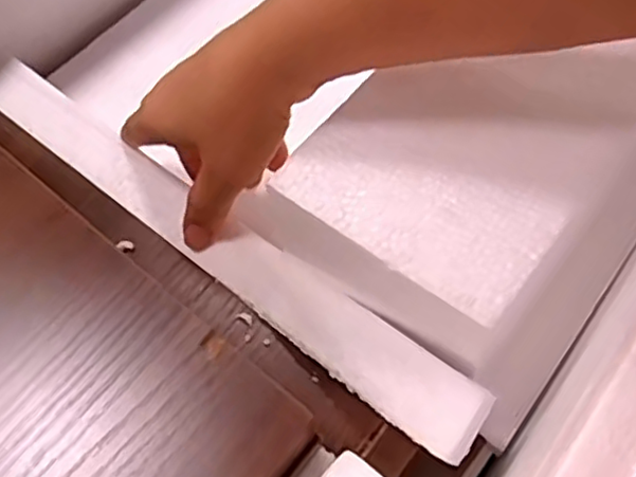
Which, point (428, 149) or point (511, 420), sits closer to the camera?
point (428, 149)

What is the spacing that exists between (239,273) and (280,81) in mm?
110

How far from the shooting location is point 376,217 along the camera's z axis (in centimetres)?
28.4

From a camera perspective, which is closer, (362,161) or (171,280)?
(362,161)

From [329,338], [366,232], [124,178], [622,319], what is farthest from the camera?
[124,178]

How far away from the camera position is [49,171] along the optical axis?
402 millimetres

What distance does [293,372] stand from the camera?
33.6 cm

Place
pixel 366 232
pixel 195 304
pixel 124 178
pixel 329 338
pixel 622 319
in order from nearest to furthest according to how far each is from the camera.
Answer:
pixel 622 319 < pixel 366 232 < pixel 329 338 < pixel 195 304 < pixel 124 178

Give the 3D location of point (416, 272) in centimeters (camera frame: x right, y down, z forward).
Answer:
(3.8, 1.3, 27.2)

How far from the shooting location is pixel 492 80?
319 mm

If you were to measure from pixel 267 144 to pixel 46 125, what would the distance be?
0.567ft

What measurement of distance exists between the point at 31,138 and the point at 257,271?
171mm

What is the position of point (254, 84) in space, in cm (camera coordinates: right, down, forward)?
(-2.7, -6.5, 29.2)

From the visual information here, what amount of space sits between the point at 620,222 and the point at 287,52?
0.201 m

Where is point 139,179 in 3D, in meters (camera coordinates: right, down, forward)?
(-0.100, -0.033, 0.392)

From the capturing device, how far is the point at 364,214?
0.936ft

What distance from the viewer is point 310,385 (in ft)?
1.092

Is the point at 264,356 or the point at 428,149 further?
the point at 264,356

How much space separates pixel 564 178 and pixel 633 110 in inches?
1.73

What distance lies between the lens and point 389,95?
1.045 ft

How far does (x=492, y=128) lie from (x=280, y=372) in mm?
148

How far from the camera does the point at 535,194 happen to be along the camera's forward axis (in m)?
0.287

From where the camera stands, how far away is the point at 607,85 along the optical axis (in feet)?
0.997
